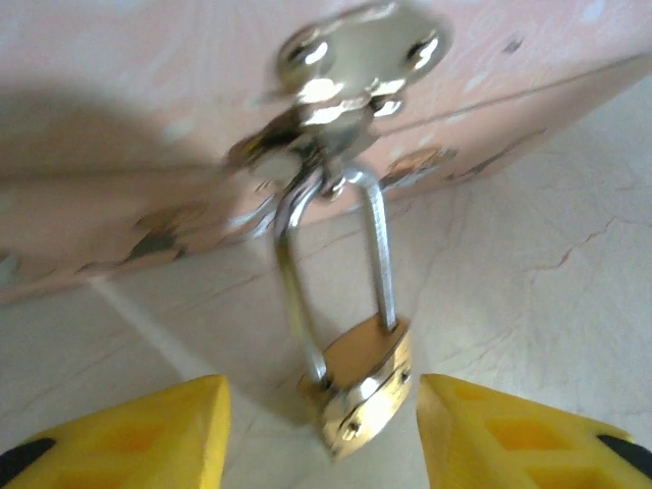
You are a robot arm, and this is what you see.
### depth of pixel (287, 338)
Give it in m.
0.11 m

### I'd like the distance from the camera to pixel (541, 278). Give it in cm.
15 cm

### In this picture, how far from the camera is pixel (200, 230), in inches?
4 in

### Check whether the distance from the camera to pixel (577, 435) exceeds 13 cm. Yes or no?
No

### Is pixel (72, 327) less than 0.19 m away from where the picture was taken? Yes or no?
Yes

